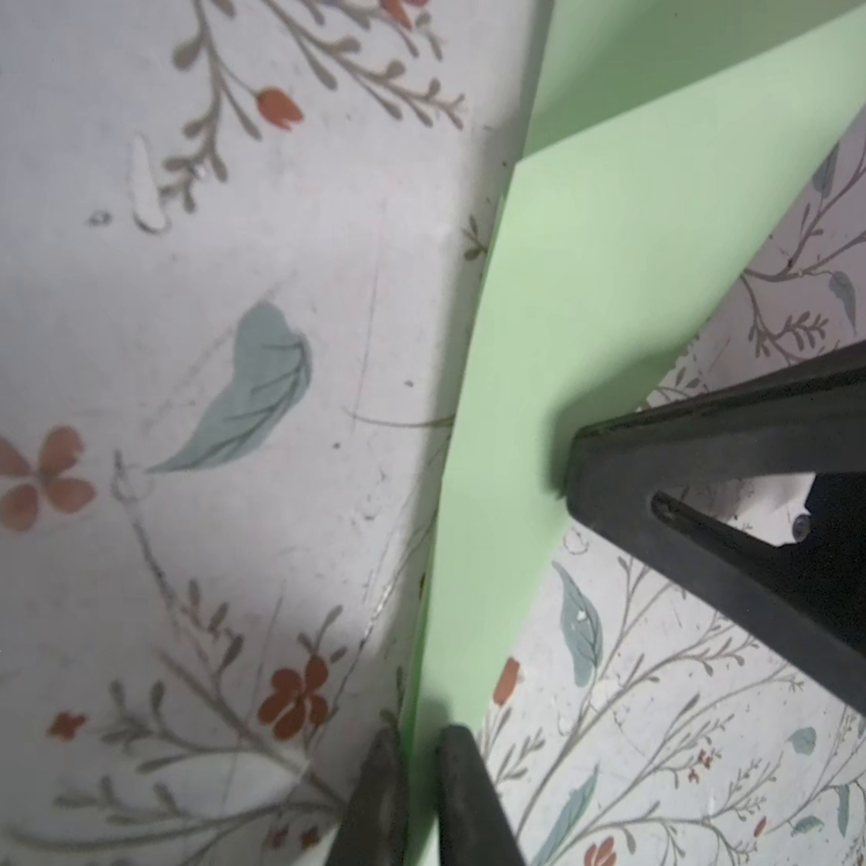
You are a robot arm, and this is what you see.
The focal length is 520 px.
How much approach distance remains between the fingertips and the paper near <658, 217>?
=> 2.4in
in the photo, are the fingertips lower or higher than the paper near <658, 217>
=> Lower
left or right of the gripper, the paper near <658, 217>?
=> Right
